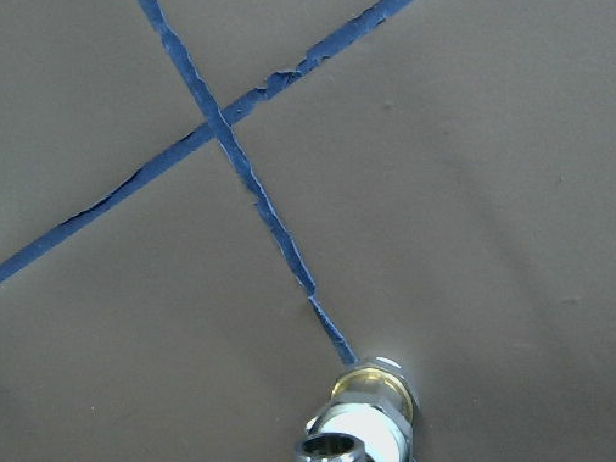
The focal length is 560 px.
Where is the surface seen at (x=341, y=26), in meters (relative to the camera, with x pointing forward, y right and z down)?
(0.283, 0.017, -0.102)

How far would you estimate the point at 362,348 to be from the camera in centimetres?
29.0

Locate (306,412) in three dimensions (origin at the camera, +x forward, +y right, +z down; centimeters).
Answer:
(30.0, -0.1, 9.7)

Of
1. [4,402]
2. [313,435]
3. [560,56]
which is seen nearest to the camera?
[313,435]

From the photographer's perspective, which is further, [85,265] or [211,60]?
[85,265]

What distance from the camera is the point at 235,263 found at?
30.5 centimetres

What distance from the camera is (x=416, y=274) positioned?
282 millimetres

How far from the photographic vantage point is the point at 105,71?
0.316 m

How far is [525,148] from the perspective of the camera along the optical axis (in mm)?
266

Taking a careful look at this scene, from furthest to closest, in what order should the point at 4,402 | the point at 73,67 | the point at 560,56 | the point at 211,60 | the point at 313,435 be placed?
the point at 4,402 > the point at 73,67 > the point at 211,60 > the point at 560,56 > the point at 313,435

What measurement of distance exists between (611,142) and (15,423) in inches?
14.55

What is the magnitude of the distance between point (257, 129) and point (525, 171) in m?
0.134

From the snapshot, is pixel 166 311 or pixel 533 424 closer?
pixel 533 424

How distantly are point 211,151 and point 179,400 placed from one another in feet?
0.465

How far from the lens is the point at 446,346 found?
0.920ft

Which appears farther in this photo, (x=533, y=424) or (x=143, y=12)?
(x=143, y=12)

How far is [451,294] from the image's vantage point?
27.8 cm

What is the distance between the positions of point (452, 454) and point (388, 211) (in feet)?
0.411

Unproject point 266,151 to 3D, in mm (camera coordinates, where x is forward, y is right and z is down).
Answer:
(297, -22, -42)

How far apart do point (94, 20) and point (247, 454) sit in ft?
0.848

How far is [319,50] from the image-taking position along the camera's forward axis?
0.287m

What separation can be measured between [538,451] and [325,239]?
0.475 feet

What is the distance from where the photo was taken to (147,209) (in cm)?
31.5
